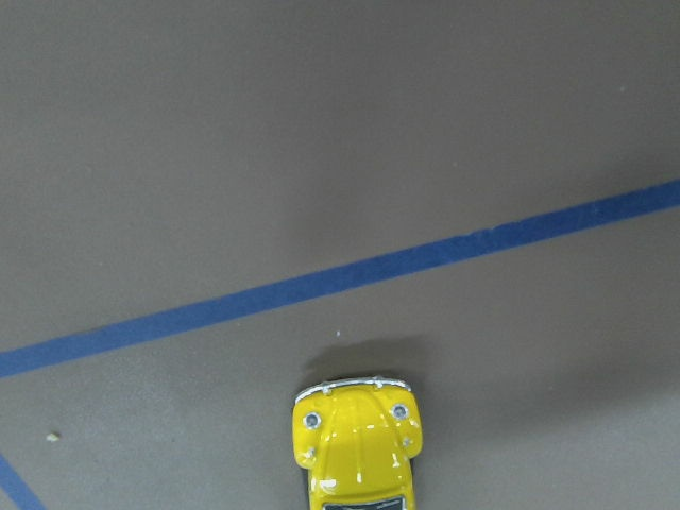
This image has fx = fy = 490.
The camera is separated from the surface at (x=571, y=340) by 7 in.
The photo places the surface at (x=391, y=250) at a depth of 7 in.
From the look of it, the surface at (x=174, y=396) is 7 in from the camera.
